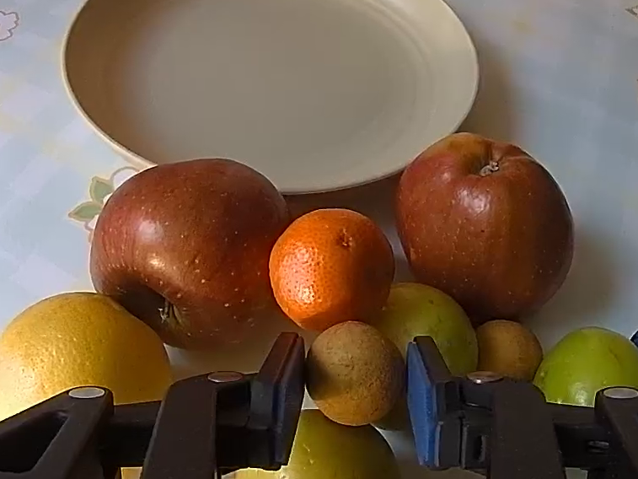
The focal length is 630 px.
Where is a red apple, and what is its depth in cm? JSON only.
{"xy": [483, 220], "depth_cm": 18.4}
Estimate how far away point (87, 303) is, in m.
0.152
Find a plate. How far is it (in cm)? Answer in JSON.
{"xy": [305, 61], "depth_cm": 28.8}
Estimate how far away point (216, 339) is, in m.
0.175
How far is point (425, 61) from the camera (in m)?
0.293
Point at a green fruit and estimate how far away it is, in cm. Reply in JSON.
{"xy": [586, 361], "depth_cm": 17.8}
